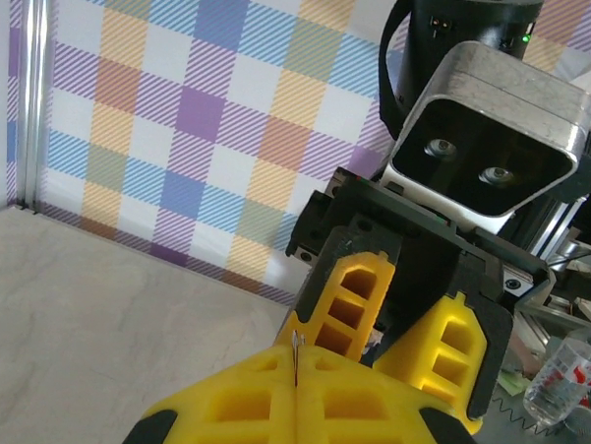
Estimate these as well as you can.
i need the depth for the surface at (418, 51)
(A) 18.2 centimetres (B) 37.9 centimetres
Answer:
A
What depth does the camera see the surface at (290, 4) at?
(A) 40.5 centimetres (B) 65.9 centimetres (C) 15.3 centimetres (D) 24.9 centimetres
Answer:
B
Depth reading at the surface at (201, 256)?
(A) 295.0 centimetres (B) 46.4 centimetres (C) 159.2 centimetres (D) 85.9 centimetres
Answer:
D
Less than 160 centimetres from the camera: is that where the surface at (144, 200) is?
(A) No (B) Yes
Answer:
B
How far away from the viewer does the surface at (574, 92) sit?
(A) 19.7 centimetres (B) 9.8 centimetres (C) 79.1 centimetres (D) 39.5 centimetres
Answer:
B
